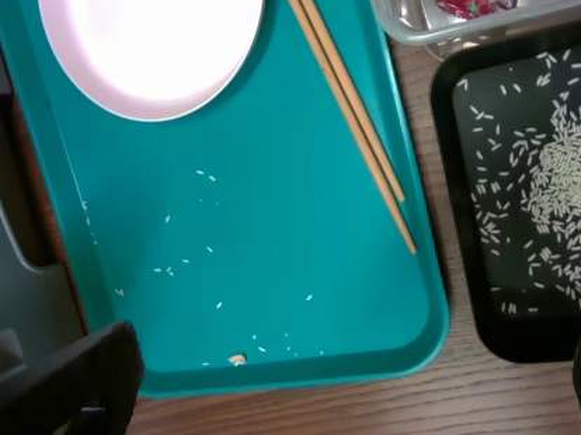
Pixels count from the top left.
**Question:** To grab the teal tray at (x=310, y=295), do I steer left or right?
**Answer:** left

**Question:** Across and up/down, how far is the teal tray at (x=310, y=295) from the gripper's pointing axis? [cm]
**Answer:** 3.4 to the left, then 14.7 down

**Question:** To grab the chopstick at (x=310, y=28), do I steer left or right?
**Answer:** left

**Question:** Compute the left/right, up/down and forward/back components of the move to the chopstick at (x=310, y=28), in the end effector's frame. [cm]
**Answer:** 3.1 to the left, then 3.7 up, then 24.7 forward

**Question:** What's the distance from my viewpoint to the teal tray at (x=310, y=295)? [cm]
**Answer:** 33.9

